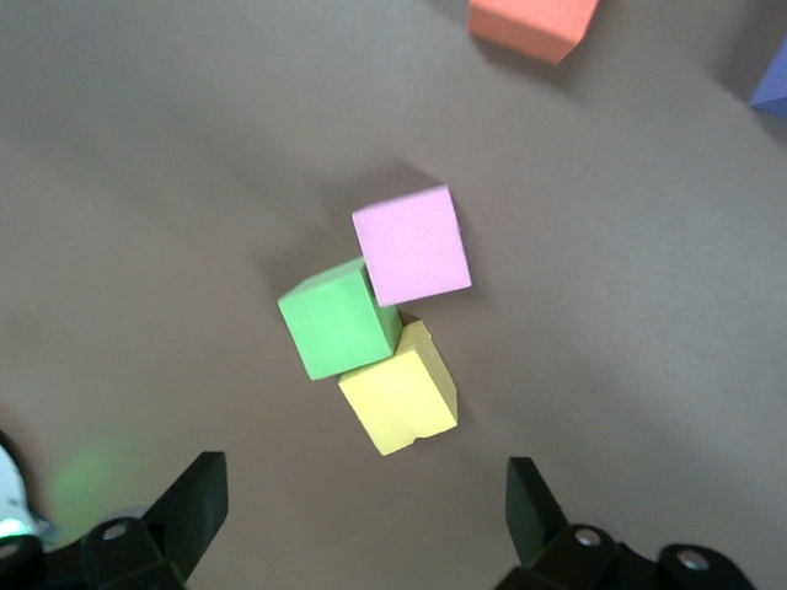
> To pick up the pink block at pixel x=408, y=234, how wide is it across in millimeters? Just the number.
59
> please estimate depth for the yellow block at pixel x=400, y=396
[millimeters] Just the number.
316
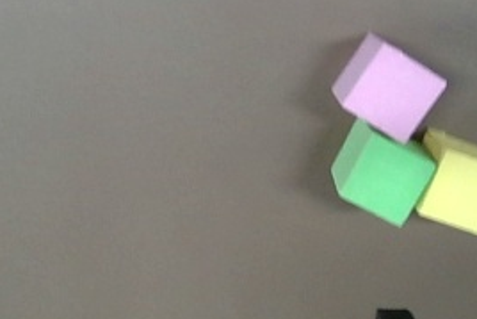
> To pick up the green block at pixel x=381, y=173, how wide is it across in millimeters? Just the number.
76
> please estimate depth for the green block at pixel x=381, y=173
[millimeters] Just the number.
559
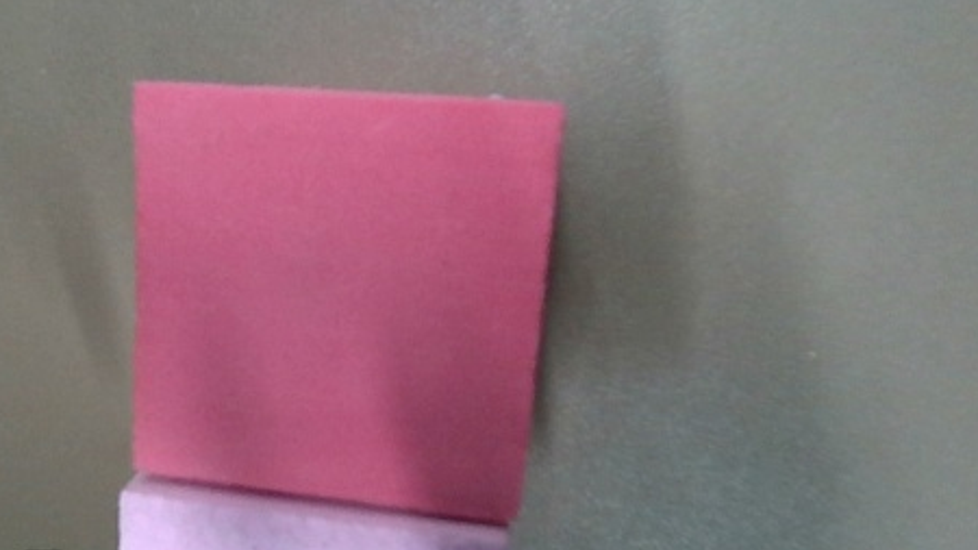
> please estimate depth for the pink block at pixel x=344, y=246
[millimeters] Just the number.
116
